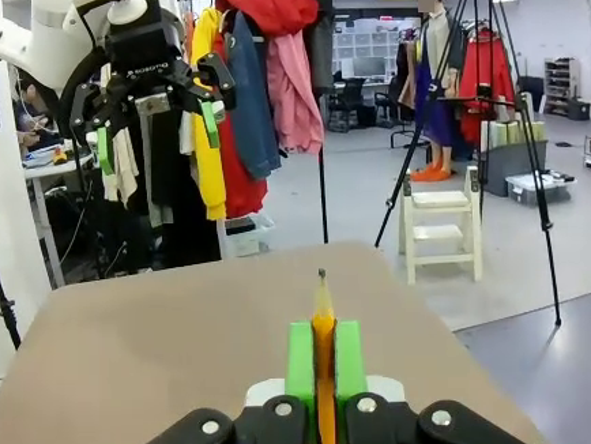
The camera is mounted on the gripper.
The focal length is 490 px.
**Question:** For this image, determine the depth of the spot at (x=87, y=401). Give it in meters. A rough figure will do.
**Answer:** 0.5

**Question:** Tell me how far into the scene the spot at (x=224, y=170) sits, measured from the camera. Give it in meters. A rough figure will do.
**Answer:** 1.7

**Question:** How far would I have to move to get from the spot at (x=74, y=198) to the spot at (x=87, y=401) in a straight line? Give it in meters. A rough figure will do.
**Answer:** 3.1

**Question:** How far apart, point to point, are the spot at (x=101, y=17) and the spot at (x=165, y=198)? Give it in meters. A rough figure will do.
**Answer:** 1.4

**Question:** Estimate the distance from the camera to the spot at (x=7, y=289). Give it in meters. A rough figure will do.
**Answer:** 1.7

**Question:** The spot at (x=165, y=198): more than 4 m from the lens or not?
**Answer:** no

